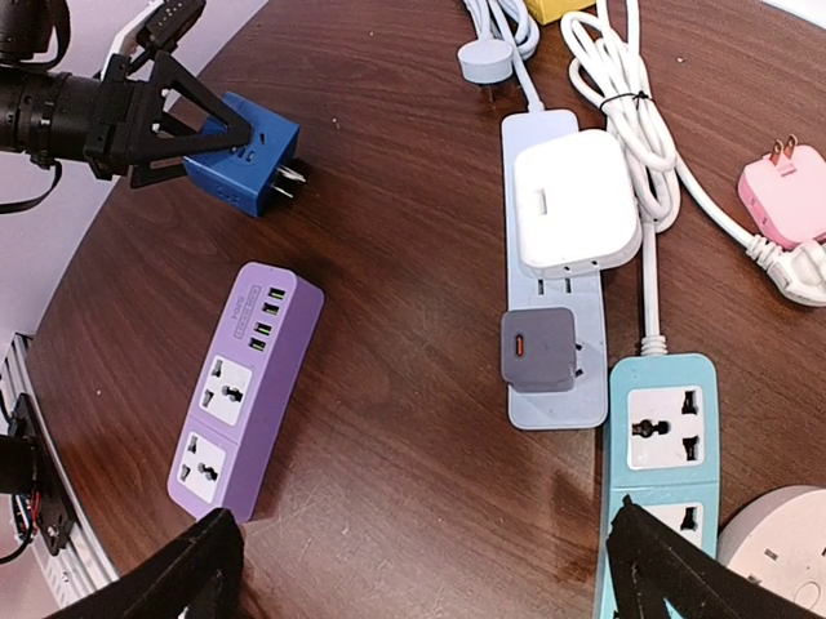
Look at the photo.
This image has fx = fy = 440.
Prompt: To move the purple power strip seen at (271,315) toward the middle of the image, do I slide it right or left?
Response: right

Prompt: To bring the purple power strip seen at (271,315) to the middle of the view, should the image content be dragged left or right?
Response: right

